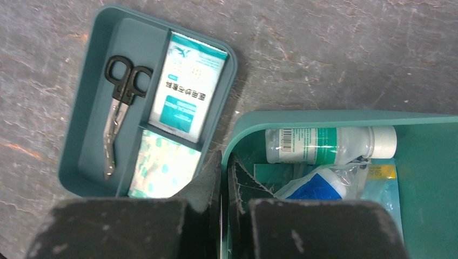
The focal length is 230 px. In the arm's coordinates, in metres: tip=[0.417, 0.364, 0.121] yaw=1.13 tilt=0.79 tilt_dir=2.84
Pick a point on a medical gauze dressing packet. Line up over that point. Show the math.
Medical gauze dressing packet: pixel (194, 59)
Going straight down, the gripper lands at: (240, 135)
Gap right in the image ~ -0.044 m
Gap up in the image ~ 0.080 m
Image right, in the arm's axes = (cos(yaw), sin(yaw)) = (cos(1.13), sin(1.13)) = (0.427, 0.904)
Image up, in the arm's axes = (-sin(yaw), cos(yaw)) = (-0.904, 0.427)
Move = gap right * image right + gap up * image up = -0.044 * (0.427, 0.904) + 0.080 * (-0.904, 0.427) = (-0.091, -0.006) m
Target = tip + move = (0.417, 0.364) + (-0.091, -0.006) = (0.326, 0.358) m
Distance to move = sqrt((-0.091)**2 + (-0.006)**2) = 0.091 m
Lined up to begin with (within 0.02 m)? 0.091 >= 0.02, so no
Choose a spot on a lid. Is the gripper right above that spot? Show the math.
Lid: pixel (385, 140)
Going straight down, the gripper lands at: (240, 135)
Gap right in the image ~ 0.119 m
Gap up in the image ~ 0.006 m, ignoring height (the point only appears below the landing spot because of the viewpoint)
Image right, in the arm's axes = (cos(yaw), sin(yaw)) = (cos(1.13), sin(1.13)) = (0.427, 0.904)
Image up, in the arm's axes = (-sin(yaw), cos(yaw)) = (-0.904, 0.427)
Move = gap right * image right + gap up * image up = 0.119 * (0.427, 0.904) + 0.006 * (-0.904, 0.427) = (0.045, 0.110) m
Target = tip + move = (0.417, 0.364) + (0.045, 0.110) = (0.462, 0.474) m
Distance to move = sqrt(0.045**2 + 0.110**2) = 0.119 m
Lined up (within 0.02 m)? 0.119 >= 0.02, so no
